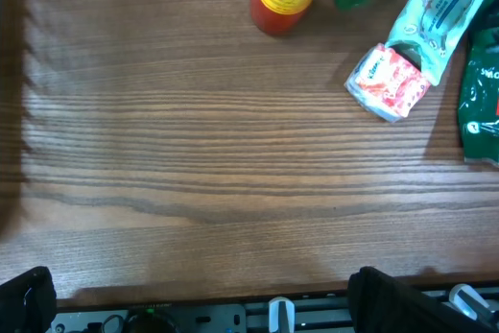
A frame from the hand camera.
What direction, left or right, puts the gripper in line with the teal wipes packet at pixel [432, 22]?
Right
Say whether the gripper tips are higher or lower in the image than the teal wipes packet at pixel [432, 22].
Lower
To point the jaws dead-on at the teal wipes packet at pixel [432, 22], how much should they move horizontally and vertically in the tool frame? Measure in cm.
24.4 centimeters to the right and 7.2 centimeters up
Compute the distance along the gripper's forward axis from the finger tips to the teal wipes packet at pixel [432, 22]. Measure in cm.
30.1 centimeters
